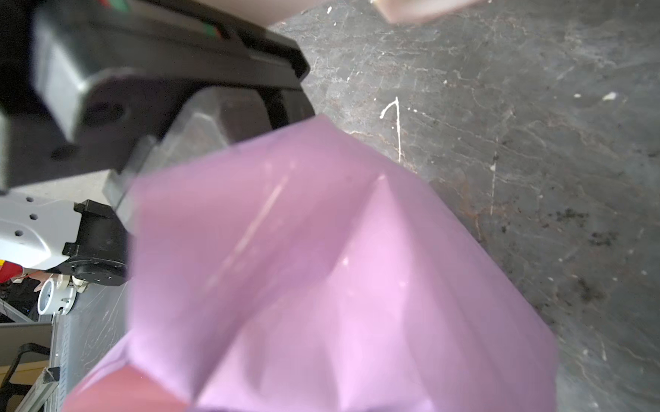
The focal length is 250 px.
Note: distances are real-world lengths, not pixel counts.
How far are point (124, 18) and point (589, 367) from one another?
249mm

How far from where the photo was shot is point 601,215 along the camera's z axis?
165mm

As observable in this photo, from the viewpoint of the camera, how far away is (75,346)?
20.61 inches

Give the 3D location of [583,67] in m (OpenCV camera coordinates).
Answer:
(0.185, -0.095, 0.192)

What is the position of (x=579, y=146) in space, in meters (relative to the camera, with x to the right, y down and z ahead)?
(0.173, -0.038, 0.180)

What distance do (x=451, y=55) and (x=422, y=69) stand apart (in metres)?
0.027

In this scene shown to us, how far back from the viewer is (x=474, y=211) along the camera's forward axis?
20.2 centimetres

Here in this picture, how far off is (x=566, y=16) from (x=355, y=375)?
0.958ft

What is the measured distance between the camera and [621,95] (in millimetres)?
177

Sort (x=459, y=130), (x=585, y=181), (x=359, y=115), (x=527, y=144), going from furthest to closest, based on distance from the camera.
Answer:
1. (x=359, y=115)
2. (x=459, y=130)
3. (x=527, y=144)
4. (x=585, y=181)

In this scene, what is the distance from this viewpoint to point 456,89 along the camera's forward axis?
0.238 metres

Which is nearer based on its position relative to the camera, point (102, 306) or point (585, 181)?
point (585, 181)

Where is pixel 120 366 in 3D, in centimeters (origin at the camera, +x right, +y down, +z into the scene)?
(-6.9, 5.0, 7.9)

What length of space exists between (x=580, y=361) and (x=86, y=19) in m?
0.250

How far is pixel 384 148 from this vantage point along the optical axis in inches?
10.24

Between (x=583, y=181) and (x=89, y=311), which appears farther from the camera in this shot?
(x=89, y=311)

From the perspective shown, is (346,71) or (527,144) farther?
(346,71)

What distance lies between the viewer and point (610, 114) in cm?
17.7

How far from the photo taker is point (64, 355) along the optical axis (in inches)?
21.27

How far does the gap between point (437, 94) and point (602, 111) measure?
0.376 feet

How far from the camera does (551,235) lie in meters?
0.175

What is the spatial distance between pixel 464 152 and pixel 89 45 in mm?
236

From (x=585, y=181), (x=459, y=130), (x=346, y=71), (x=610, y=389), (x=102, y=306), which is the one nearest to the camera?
(x=610, y=389)
